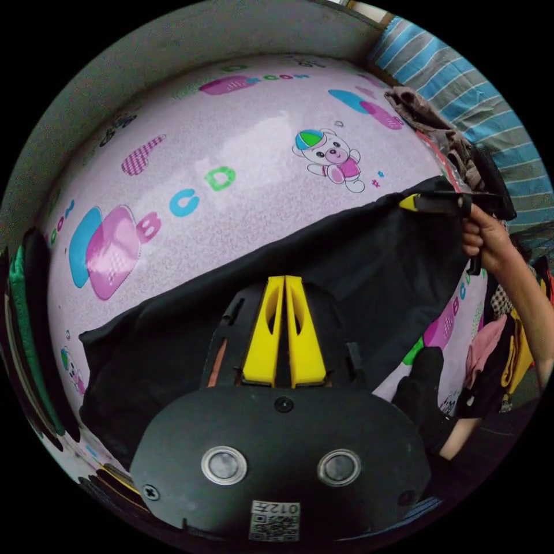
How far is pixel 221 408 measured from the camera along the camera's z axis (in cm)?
4.4

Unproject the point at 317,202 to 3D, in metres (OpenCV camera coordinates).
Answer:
(0.049, -0.103, 0.197)

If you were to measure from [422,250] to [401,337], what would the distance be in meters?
0.151

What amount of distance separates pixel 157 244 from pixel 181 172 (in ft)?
0.368

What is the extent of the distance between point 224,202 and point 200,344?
17.5 cm

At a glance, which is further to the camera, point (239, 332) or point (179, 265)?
point (179, 265)

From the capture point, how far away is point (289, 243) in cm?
17.1

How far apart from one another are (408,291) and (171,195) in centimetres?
37.3

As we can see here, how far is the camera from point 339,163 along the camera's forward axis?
0.206 metres

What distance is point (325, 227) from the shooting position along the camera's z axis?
0.178 m

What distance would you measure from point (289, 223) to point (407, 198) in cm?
19.5

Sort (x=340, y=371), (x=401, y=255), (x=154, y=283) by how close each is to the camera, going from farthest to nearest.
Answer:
(x=401, y=255)
(x=154, y=283)
(x=340, y=371)

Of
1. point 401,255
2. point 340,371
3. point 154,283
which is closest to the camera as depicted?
point 340,371

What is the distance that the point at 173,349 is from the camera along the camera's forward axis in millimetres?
164

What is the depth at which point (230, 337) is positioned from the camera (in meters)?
0.076

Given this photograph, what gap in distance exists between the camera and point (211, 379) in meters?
0.059

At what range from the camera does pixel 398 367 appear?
0.661ft

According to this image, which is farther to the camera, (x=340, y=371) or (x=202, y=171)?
(x=202, y=171)

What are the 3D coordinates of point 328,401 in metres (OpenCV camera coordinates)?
(0.017, 0.043, 0.047)

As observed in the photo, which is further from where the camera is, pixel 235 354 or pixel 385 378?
pixel 385 378

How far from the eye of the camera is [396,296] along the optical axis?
201 mm

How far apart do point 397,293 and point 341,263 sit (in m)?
0.105

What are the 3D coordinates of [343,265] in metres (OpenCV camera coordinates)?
(0.078, -0.019, 0.192)
